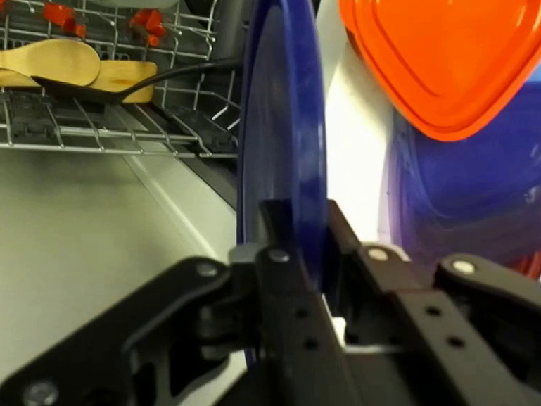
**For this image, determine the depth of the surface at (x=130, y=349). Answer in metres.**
about 0.093 metres

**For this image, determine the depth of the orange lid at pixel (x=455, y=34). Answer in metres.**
about 0.364 metres

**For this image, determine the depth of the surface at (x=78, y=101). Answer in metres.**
about 0.639 metres

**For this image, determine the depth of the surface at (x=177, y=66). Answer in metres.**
about 0.679 metres

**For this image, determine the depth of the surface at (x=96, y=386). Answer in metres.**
about 0.084 metres

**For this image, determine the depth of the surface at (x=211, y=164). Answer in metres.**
about 0.605 metres

